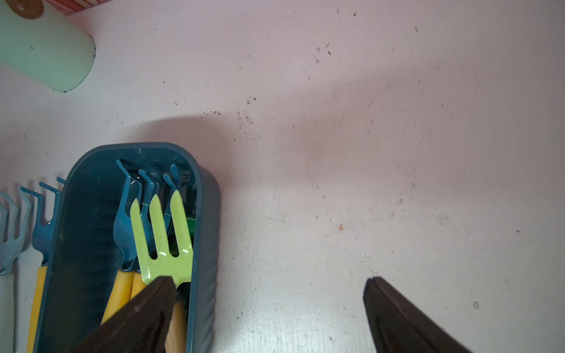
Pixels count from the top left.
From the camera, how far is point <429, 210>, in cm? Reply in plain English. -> It's 19.6 centimetres away.
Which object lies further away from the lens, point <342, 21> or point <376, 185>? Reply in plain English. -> Point <342, 21> is further.
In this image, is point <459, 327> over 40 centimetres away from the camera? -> no
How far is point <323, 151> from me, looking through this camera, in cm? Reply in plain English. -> 22.6 centimetres, roughly.
